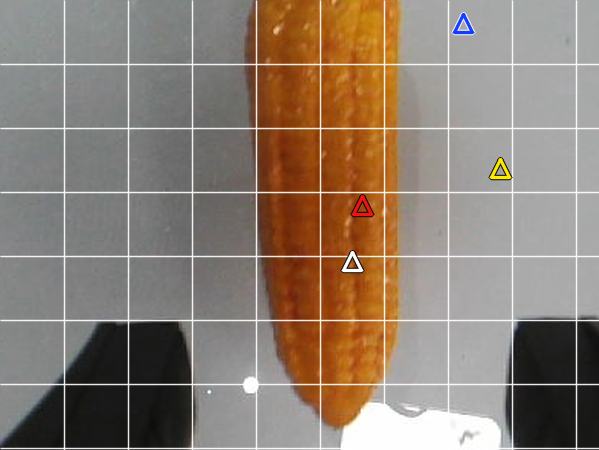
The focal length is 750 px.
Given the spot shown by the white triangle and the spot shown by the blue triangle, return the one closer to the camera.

The spot shown by the white triangle

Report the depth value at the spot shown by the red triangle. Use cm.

20.9 cm

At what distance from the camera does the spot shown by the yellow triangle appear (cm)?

24.7 cm

